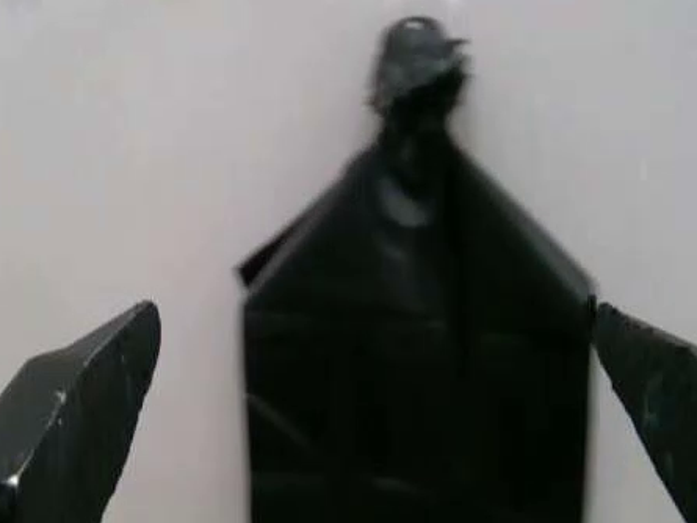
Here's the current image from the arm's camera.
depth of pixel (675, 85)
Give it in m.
0.397 m
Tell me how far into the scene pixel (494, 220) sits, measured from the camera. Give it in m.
0.412 m
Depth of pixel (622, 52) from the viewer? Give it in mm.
404 mm
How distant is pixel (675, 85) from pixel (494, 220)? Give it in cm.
14.8 cm
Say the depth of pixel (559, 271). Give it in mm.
397 mm
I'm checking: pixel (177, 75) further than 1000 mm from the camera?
no
